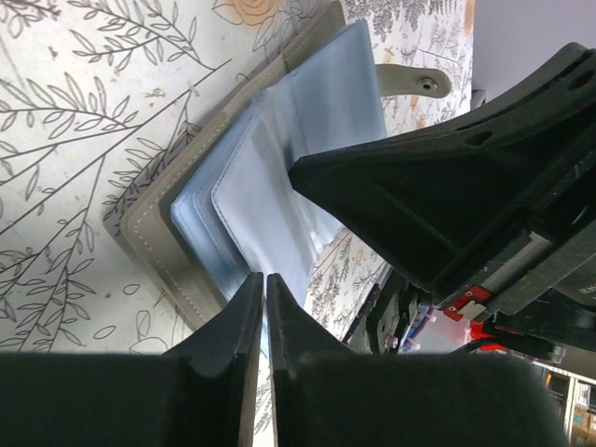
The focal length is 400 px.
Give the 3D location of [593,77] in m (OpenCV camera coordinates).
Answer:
(0.092, -0.045, 0.130)

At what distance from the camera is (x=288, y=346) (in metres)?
0.079

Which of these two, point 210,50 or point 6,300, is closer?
point 6,300

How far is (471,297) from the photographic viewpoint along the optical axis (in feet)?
0.528

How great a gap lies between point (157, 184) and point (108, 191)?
0.018 metres

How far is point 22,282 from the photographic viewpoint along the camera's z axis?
99mm

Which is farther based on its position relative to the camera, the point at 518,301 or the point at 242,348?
the point at 518,301

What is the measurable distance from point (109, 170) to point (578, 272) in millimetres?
165

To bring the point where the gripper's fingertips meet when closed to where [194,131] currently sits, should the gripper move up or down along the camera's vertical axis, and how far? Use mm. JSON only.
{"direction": "up", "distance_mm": 53}

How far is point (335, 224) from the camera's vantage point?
0.240 meters

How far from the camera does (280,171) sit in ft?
0.598

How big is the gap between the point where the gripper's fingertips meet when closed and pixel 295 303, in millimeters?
41

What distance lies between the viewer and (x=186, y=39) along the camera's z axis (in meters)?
0.131

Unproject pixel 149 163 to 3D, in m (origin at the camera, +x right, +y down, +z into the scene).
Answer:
(-0.048, -0.019, 0.126)

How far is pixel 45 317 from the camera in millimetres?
105

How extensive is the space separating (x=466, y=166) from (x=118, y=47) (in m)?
0.123

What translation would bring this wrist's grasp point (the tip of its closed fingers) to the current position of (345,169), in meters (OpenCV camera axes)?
(0.032, -0.043, 0.022)

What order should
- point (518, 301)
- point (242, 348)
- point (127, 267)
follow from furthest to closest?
point (518, 301) > point (127, 267) > point (242, 348)

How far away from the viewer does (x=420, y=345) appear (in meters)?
0.453

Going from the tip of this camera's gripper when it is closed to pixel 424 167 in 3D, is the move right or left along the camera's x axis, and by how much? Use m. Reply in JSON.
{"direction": "right", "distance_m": 0.061}

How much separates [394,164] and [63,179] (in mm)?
117

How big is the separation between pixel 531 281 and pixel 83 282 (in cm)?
15.1

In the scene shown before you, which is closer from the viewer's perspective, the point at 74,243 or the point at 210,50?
the point at 74,243

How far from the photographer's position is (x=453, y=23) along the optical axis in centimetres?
39.2

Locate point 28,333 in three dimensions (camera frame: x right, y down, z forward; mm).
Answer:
(-73, 30, 102)

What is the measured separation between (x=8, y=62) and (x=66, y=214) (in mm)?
39

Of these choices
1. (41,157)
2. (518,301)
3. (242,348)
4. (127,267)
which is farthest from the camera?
(518,301)
